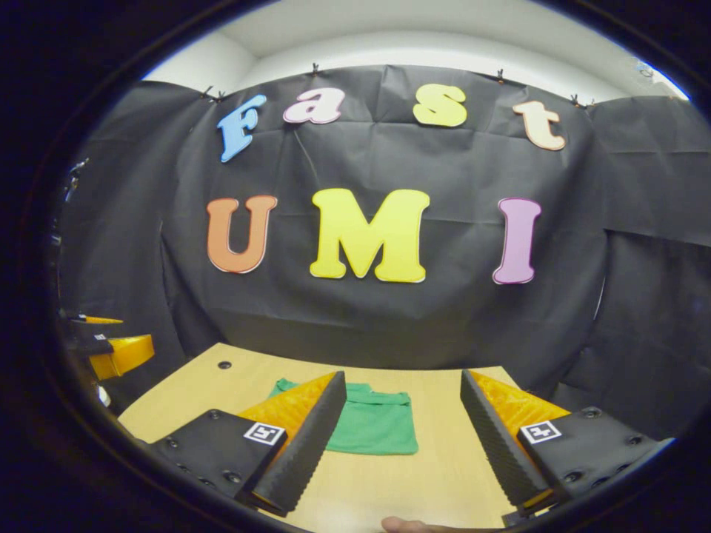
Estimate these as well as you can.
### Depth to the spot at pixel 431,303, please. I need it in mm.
678

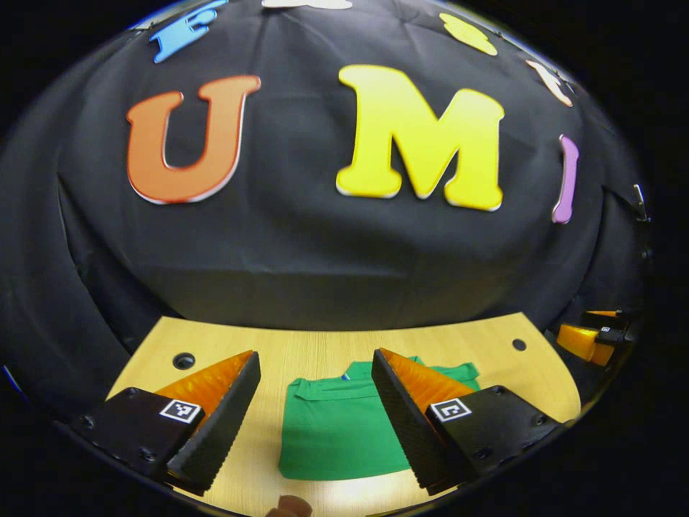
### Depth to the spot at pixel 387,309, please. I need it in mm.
478

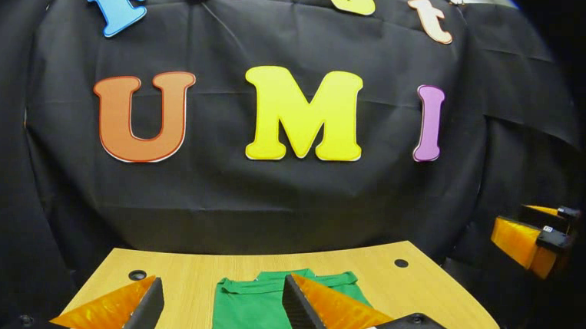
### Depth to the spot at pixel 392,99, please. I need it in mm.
740

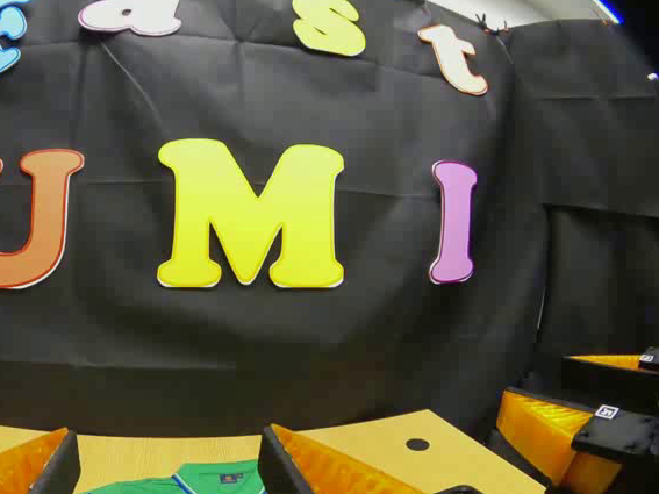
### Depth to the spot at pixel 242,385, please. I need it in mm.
620

